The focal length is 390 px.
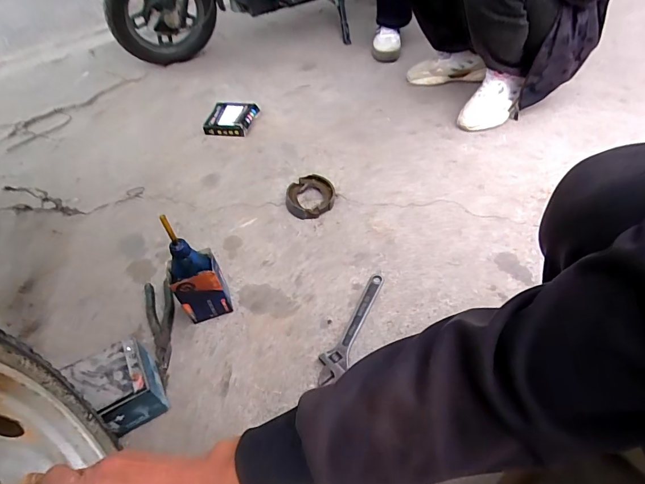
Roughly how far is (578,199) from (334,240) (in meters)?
0.565

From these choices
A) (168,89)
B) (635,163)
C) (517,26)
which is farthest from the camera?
(168,89)

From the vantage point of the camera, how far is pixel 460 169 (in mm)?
946

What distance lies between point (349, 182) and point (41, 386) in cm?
70.4

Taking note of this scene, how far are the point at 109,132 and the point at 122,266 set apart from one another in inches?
18.88

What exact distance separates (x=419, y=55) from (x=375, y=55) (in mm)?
148

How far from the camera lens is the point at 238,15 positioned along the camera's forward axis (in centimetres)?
140.4

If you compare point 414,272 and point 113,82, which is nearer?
point 414,272

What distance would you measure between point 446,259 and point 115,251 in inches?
28.01

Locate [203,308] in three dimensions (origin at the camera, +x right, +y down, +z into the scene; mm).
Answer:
(-215, 120, 704)

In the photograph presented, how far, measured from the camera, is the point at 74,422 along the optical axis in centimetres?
44.3

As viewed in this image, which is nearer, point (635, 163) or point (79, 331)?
point (635, 163)

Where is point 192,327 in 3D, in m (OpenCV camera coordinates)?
(-0.241, 0.158, 0.718)

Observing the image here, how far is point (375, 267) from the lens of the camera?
77.5 centimetres

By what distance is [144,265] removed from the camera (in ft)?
2.682

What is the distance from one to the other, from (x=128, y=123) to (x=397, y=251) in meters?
0.832

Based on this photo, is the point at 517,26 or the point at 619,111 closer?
the point at 517,26

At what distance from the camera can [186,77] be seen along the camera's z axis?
1.442 metres

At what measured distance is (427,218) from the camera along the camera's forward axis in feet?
2.781

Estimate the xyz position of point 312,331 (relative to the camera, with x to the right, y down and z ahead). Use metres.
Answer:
(-0.017, 0.160, 0.695)

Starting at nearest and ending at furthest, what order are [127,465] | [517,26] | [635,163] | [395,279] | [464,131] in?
[635,163] → [127,465] → [395,279] → [517,26] → [464,131]

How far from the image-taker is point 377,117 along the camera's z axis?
1.130 m

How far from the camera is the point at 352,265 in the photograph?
783mm
